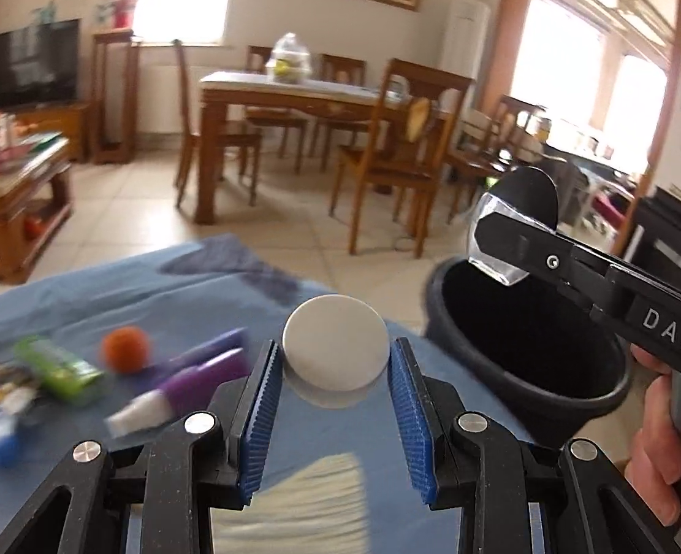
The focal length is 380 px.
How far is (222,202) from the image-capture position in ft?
7.325

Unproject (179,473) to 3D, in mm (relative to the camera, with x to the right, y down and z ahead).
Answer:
(-33, 41, 67)

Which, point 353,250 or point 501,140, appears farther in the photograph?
point 501,140

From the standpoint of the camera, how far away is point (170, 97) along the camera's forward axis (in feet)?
9.079

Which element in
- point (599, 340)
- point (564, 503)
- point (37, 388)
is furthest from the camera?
point (599, 340)

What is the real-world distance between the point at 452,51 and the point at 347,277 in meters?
2.540

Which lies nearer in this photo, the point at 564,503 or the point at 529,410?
the point at 564,503

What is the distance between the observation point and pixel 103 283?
323 millimetres

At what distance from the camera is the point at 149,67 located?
256.2cm

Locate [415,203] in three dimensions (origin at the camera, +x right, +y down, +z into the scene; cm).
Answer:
(44.7, -43.6, 220.2)

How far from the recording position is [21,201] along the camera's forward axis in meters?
1.197

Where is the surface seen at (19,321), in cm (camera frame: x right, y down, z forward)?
(-28.6, 4.3, 24.7)

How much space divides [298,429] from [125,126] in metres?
3.143

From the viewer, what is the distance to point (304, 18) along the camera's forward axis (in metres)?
2.762

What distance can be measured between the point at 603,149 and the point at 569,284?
4.650 meters

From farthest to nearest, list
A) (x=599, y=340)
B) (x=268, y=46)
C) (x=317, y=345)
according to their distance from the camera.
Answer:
1. (x=268, y=46)
2. (x=599, y=340)
3. (x=317, y=345)

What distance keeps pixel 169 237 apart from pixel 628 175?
4.275 metres

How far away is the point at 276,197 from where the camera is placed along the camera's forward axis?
7.924 ft

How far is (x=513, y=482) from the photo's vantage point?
2.55 inches

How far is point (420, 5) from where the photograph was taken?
9.430 feet

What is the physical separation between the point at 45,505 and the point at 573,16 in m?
5.159

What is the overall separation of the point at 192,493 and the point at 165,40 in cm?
358.3

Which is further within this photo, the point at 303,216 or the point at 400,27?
the point at 400,27
